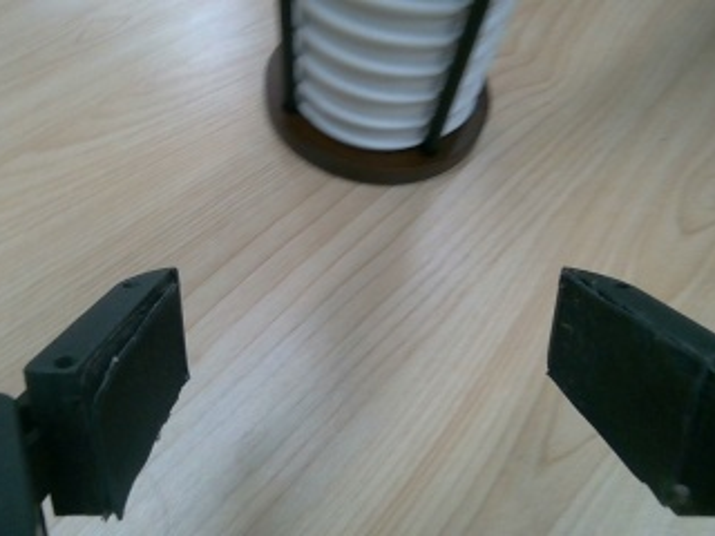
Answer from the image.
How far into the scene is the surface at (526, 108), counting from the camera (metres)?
0.248 metres, roughly.
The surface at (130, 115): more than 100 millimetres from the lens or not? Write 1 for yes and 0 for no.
1
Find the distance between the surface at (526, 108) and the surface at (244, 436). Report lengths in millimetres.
~203 millimetres
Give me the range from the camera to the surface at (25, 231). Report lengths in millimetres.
I'd estimate 178 millimetres.
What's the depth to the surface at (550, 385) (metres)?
It's about 0.177 metres away.
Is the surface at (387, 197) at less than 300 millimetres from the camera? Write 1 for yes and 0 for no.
1
